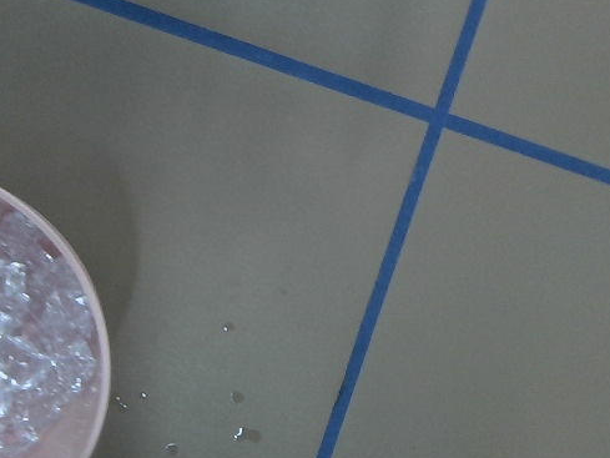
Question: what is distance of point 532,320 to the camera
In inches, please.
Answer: 16.4

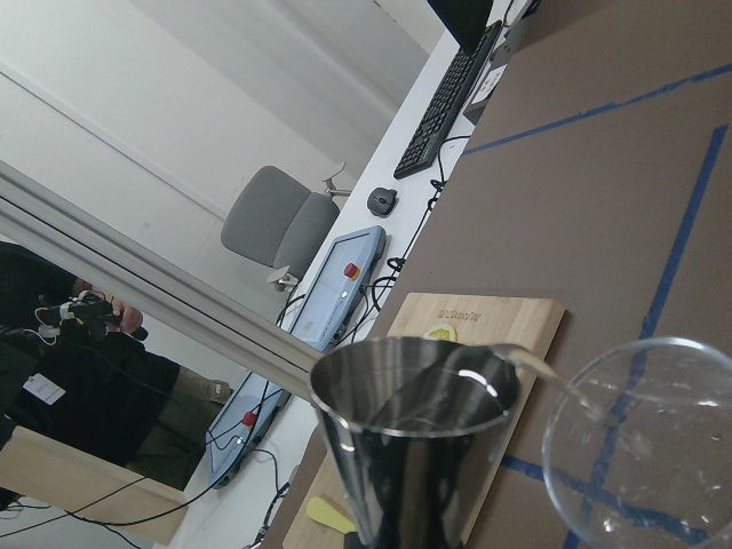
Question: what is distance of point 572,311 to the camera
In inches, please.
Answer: 18.2

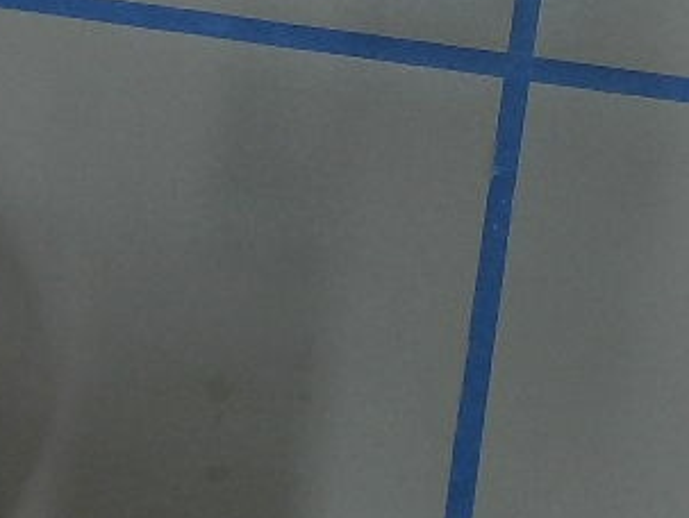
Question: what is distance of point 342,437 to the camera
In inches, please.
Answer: 15.8

